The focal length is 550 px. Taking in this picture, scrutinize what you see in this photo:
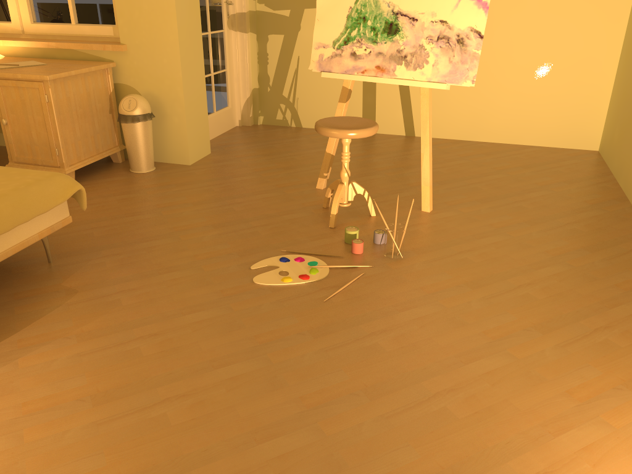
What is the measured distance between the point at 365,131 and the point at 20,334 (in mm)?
1824

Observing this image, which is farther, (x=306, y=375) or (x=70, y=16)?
(x=70, y=16)

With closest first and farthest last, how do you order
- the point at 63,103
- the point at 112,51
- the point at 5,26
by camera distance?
the point at 63,103, the point at 112,51, the point at 5,26

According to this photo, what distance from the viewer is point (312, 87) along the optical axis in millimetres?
5007

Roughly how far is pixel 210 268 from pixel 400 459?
136 cm

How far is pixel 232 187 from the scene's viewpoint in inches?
143

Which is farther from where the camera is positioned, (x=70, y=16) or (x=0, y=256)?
(x=70, y=16)

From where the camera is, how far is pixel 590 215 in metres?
3.24

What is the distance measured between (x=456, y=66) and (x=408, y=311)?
1470 millimetres

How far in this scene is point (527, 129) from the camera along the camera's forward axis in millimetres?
4621

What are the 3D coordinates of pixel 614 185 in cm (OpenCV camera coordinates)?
(204, -35, 374)

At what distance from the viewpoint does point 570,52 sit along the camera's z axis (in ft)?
14.1

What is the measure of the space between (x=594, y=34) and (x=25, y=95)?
409cm

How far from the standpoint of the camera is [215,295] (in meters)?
2.37

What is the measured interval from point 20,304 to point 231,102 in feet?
10.5

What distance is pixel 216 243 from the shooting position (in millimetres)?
2853

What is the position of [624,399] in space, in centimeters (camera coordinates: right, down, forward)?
(101, 53, 180)

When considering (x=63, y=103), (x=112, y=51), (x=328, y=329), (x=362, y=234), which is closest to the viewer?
(x=328, y=329)

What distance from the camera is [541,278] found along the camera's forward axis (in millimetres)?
2534

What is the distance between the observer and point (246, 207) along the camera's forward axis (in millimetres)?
3323

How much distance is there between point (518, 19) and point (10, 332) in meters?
4.11

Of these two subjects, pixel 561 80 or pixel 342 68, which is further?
pixel 561 80

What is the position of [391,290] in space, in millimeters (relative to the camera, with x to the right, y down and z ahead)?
(335, 237, 2427)
